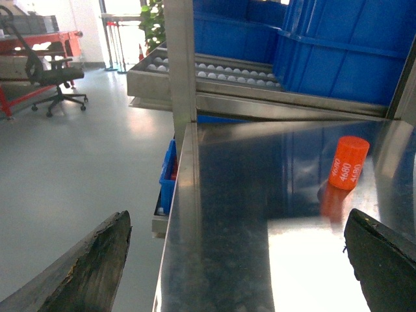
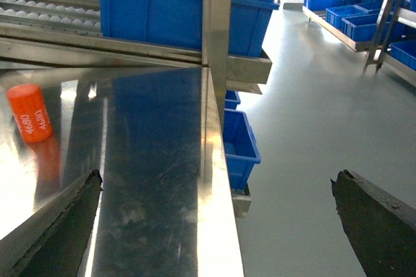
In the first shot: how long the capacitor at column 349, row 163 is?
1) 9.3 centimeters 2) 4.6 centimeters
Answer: 1
